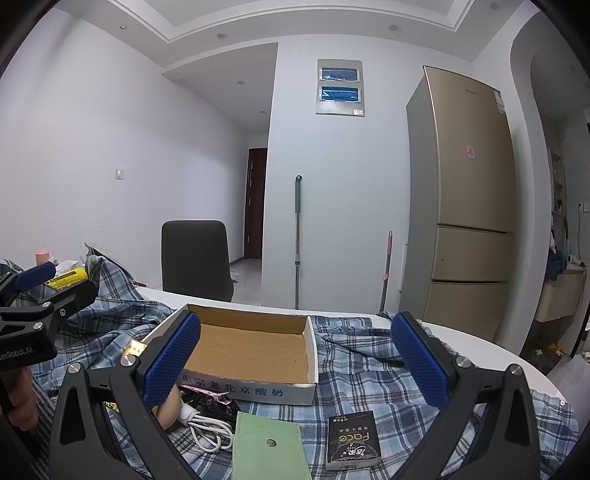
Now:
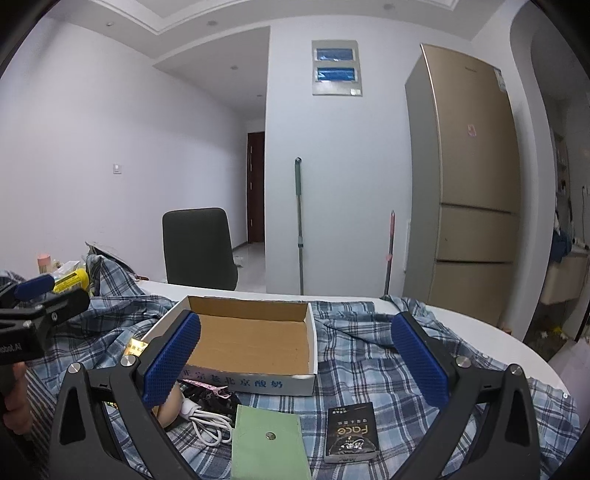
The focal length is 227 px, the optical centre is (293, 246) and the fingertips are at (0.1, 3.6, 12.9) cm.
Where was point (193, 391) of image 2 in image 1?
[191, 397]
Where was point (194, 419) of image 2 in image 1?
[192, 424]
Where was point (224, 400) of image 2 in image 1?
[224, 406]
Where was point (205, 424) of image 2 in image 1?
[204, 430]
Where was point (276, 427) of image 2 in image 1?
[276, 434]
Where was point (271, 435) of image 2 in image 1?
[272, 442]
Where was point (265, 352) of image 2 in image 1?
[264, 362]
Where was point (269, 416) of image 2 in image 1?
[269, 424]
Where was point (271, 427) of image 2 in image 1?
[272, 434]
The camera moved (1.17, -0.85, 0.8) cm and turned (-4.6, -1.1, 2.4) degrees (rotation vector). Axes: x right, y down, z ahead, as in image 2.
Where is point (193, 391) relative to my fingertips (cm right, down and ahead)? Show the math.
Match in image 1: (191, 397)
Lens distortion: too large to triangulate
Estimated depth ≈ 20.3 cm
Right of the camera ≈ -11.6 cm
Down from the camera ≈ 16.7 cm
Offset = (right, down, depth) - fingertips = (-11.6, 16.7, 20.3) - (0.1, 3.6, 12.9) = (-11.7, 13.1, 7.4) cm
Between the fingers? no
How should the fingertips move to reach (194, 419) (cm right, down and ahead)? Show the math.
Match in image 1: (192, 424)
Lens distortion: large, but it has little effect on this depth
With the camera's turn undone = (192, 424) rotated by (4.6, 1.1, -2.4) degrees = (209, 399)
Disparity in y = 399 - 419 = -20 px
Pixels from centre = 399 - 246 = 153 px
Depth = (focal length * move down - pixels from centre * move ahead) / disparity = (227 * (-0.85) - 153 * 0.8) / (-20) = (-192.95 - 122.4) / (-20) = -315.35 / (-20) = 15.8 cm
Right of the camera ≈ -9.7 cm
Down from the camera ≈ 16.9 cm
Offset = (right, down, depth) - fingertips = (-9.7, 16.9, 15.8) - (0.1, 3.6, 12.9) = (-9.8, 13.3, 2.9) cm
Between the fingers? no
